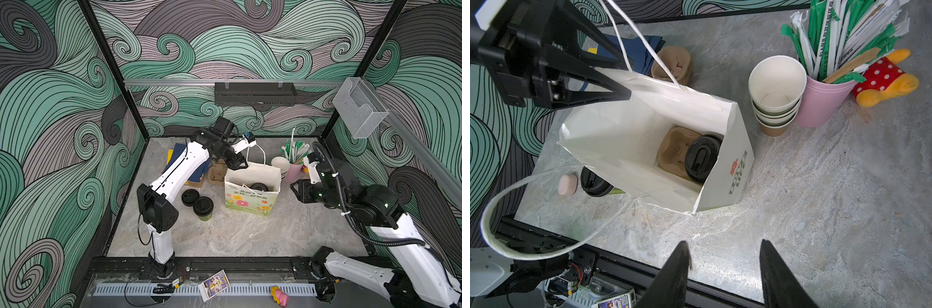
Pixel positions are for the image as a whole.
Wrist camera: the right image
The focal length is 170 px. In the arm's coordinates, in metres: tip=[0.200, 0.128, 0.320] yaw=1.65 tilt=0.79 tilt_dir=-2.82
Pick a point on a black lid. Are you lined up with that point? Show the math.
Black lid: pixel (702, 157)
Going straight down, the gripper lands at: (753, 217)
Error right in the image ≈ -0.077 m
Error up in the image ≈ 0.099 m
Image right, in the arm's axes = (cos(yaw), sin(yaw)) = (cos(1.65), sin(1.65)) = (-0.079, 0.997)
Image up, in the arm's axes = (-sin(yaw), cos(yaw)) = (-0.997, -0.079)
Move = error right * image right + error up * image up = -0.077 * (-0.079, 0.997) + 0.099 * (-0.997, -0.079) = (-0.093, -0.085) m
Target = tip + move = (0.200, 0.128) + (-0.093, -0.085) = (0.107, 0.043) m
Length of the move = sqrt((-0.093)^2 + (-0.085)^2) = 0.126 m
Lined up (within 0.02 m)? 0.126 >= 0.02, so no
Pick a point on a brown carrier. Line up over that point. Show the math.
Brown carrier: pixel (669, 152)
Going straight down, the gripper lands at: (753, 217)
Error right in the image ≈ -0.172 m
Error up in the image ≈ 0.131 m
Image right, in the arm's axes = (cos(yaw), sin(yaw)) = (cos(1.65), sin(1.65)) = (-0.079, 0.997)
Image up, in the arm's axes = (-sin(yaw), cos(yaw)) = (-0.997, -0.079)
Move = error right * image right + error up * image up = -0.172 * (-0.079, 0.997) + 0.131 * (-0.997, -0.079) = (-0.117, -0.182) m
Target = tip + move = (0.200, 0.128) + (-0.117, -0.182) = (0.083, -0.054) m
Length of the move = sqrt((-0.117)^2 + (-0.182)^2) = 0.216 m
Lined up before the move (within 0.02 m)? 0.216 >= 0.02, so no
